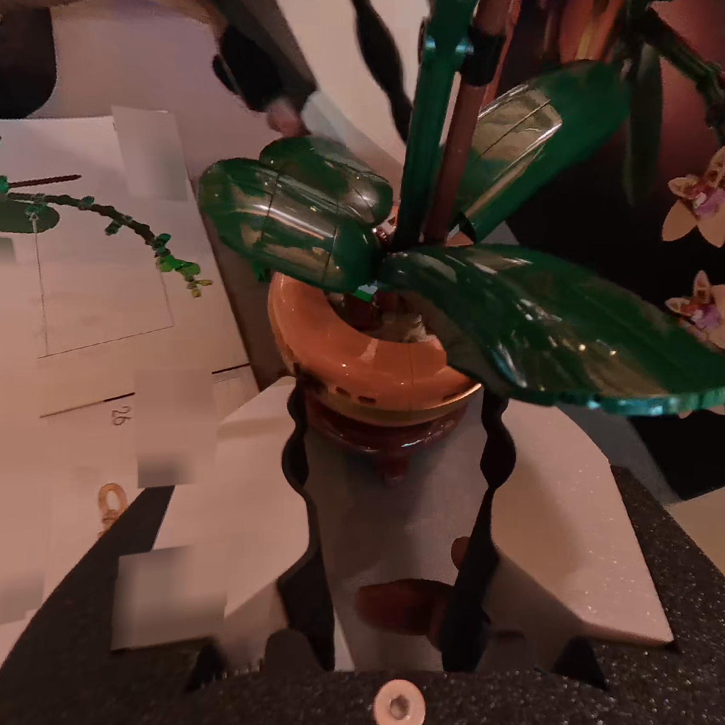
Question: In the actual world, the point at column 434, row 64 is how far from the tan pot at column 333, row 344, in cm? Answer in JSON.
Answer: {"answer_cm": 6.7}

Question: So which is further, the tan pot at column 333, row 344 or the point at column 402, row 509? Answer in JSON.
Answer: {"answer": "point at column 402, row 509"}

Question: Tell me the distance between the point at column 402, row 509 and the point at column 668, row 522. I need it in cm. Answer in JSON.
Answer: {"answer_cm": 11.3}

